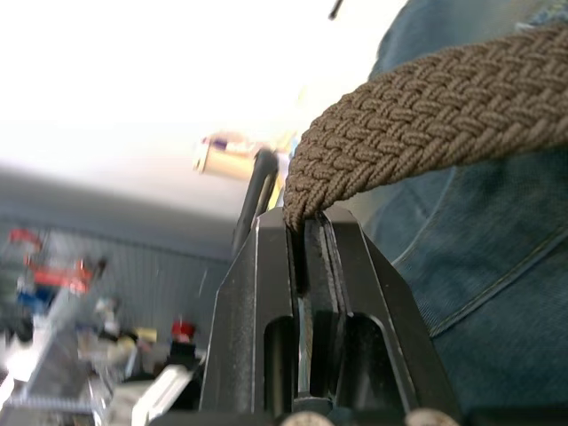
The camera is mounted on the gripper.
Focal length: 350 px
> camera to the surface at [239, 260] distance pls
0.070 m.
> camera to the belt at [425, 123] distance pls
0.069 m.
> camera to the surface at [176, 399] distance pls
0.213 m.
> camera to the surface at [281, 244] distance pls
0.071 m.
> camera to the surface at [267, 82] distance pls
0.709 m.
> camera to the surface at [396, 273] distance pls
0.067 m.
